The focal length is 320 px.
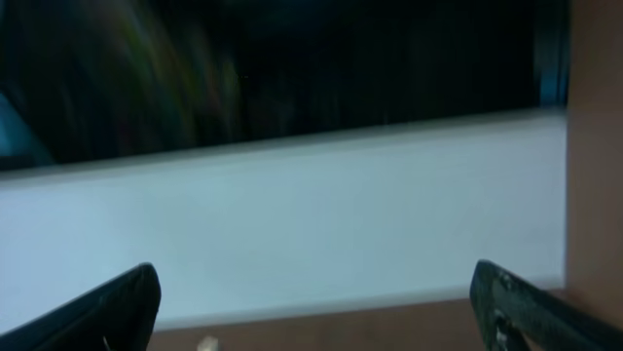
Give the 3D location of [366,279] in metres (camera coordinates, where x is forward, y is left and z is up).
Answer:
(0.691, -0.127, -0.230)

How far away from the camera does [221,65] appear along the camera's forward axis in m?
0.60

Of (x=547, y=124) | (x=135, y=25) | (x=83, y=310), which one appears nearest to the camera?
(x=83, y=310)

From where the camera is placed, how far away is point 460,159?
638 mm

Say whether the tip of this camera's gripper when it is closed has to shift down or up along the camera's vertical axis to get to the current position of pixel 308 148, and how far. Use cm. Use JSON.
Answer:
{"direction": "up", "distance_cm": 8.5}

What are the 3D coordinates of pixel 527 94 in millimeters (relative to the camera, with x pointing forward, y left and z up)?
(607, -424, 155)

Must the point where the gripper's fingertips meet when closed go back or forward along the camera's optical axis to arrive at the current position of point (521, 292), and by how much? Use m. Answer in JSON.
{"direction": "back", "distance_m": 0.021}

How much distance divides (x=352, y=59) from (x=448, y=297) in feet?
1.82

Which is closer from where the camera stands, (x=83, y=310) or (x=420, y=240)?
(x=83, y=310)

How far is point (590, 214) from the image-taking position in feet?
1.98

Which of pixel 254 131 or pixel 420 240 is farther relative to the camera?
pixel 420 240

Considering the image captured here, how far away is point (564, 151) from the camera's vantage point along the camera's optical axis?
63.6cm

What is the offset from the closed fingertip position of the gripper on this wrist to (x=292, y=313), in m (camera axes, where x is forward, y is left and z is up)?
(0.612, 0.036, -0.277)

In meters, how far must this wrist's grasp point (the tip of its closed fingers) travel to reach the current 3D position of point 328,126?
0.55

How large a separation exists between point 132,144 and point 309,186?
36.6 cm

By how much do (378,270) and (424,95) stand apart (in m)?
0.38

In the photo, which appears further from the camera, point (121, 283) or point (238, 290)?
point (238, 290)

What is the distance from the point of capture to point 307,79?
0.60 meters

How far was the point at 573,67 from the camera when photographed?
576mm

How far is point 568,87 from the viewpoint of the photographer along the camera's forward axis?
0.59 m

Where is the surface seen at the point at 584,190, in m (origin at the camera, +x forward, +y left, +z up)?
(0.609, -0.538, -0.032)

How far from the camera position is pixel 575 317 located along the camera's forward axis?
0.06 meters

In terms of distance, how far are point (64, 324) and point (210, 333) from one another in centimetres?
71.3

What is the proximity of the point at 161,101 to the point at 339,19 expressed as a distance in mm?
375

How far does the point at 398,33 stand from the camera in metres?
0.59

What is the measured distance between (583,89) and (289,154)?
55.3 centimetres

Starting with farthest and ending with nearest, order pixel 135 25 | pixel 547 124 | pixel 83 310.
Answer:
1. pixel 547 124
2. pixel 135 25
3. pixel 83 310
